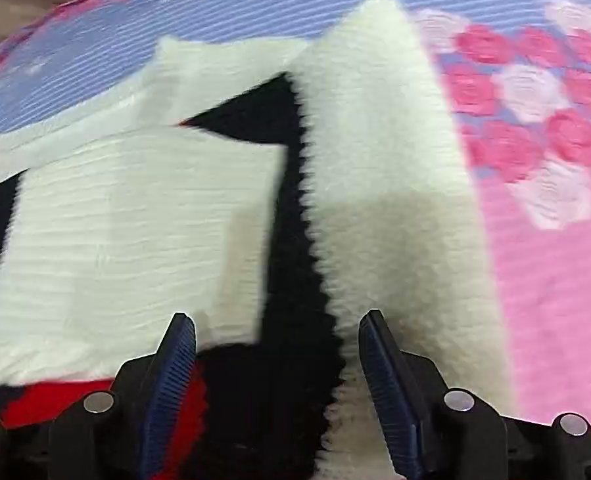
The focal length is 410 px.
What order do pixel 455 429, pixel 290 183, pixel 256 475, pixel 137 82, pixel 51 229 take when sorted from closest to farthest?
pixel 455 429 → pixel 256 475 → pixel 290 183 → pixel 51 229 → pixel 137 82

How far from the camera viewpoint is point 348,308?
0.13 metres

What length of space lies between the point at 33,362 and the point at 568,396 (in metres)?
0.23

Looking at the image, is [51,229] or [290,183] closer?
[290,183]

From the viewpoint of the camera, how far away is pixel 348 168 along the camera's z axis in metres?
0.15

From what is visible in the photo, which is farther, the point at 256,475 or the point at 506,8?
the point at 506,8

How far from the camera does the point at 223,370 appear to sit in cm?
13.9

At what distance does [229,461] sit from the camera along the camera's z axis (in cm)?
12.4

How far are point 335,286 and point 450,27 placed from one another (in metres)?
0.15

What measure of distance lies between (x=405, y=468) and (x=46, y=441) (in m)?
0.07

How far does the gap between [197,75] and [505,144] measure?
6.58 inches

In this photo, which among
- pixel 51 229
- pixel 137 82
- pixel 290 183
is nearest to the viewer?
pixel 290 183

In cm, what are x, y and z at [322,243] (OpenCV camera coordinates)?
(1.0, 0.1, 14.6)

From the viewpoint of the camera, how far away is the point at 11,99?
286mm

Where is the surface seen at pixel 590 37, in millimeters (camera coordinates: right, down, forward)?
(167, -110, 161)

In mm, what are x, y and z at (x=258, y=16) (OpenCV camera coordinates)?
(-22, -141, 228)

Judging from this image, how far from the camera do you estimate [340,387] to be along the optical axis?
125 mm

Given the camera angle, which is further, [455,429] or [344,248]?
[344,248]

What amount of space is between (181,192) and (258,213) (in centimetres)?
4.0

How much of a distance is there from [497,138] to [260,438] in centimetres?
15.3

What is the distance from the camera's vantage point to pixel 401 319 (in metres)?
0.12

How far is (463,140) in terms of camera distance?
0.531ft

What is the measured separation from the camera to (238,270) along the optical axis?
0.503 feet
